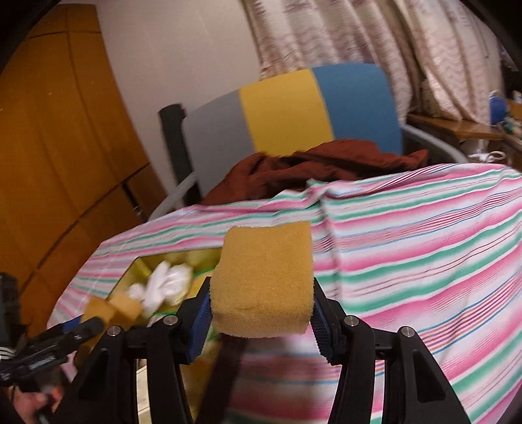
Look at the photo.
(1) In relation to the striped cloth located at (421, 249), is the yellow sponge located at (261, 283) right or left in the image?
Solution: Left.
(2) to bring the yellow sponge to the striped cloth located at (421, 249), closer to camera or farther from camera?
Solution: Farther.
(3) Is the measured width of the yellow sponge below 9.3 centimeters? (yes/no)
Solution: Yes.
